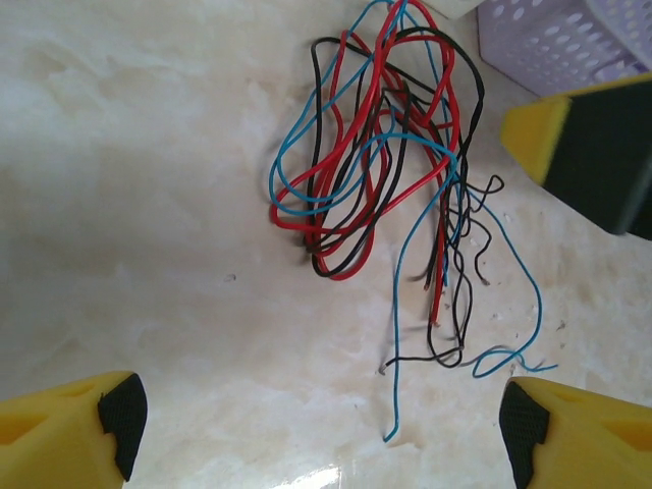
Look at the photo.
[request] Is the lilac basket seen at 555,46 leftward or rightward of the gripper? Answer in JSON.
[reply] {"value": "right"}
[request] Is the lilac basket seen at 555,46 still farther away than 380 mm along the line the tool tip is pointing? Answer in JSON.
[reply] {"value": false}
